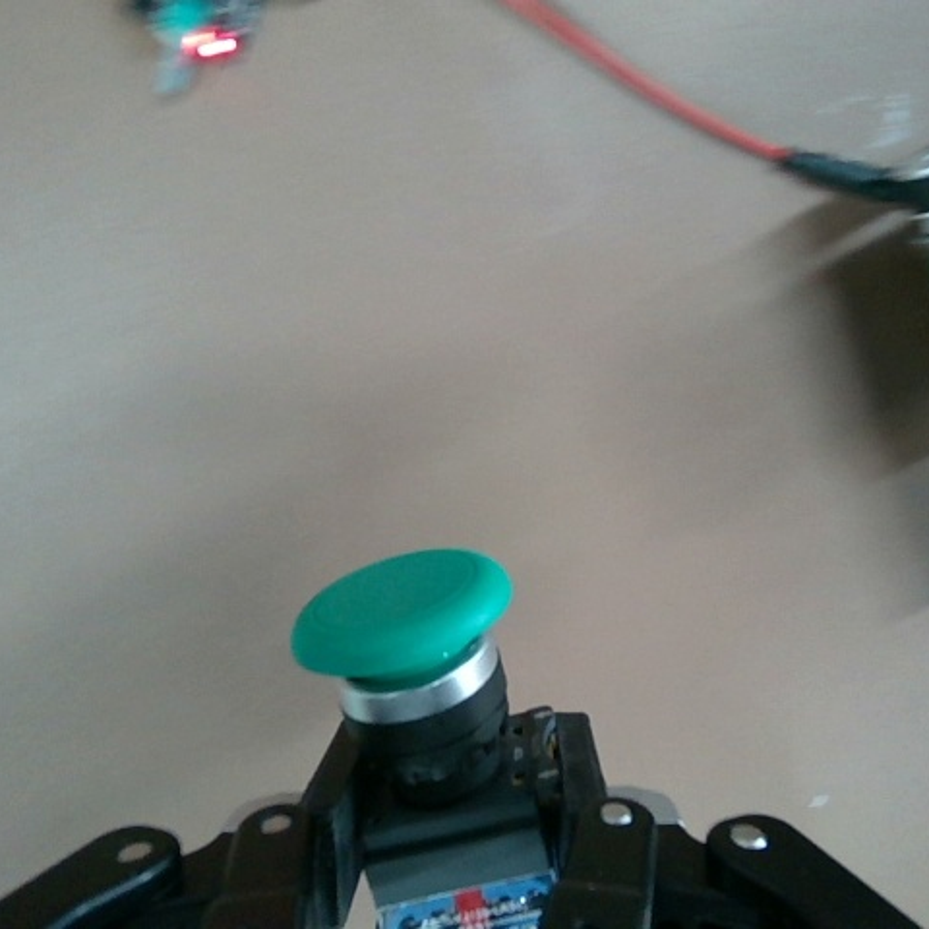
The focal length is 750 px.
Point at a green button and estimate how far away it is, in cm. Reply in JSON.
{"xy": [405, 614], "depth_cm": 12.9}
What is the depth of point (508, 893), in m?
0.126
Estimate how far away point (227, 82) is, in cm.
24.6
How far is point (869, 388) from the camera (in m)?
0.302
